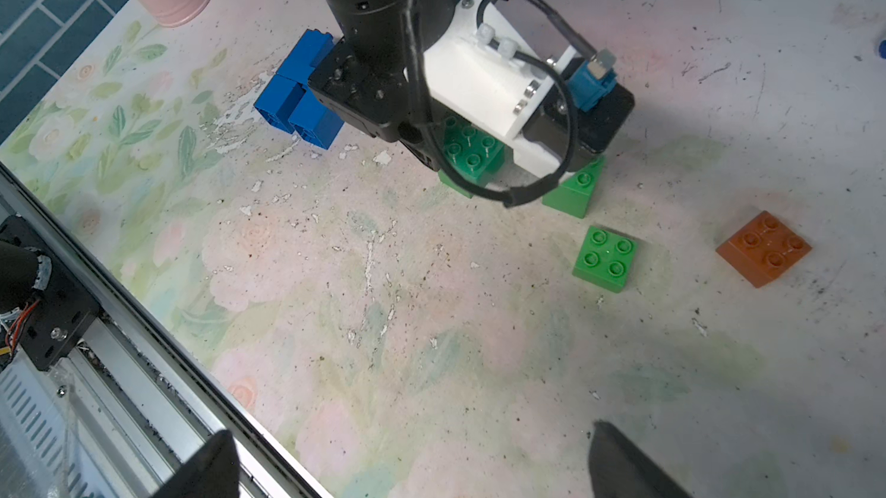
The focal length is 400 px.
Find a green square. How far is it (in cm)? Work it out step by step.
Position in the image: (605, 256)
Opposite edges: (595, 284), (616, 233)
Span in the image = √((616 - 595)² + (284 - 233)²) = 55 px
Actual span ≈ 3.5 cm
Depth = focal length × actual span / span in the image = 400 × 3.5 / 55 = 25.5 cm
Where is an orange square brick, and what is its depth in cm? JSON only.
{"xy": [763, 249], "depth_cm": 24.6}
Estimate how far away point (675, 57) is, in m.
0.33
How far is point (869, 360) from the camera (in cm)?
22.7
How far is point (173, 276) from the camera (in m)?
0.39
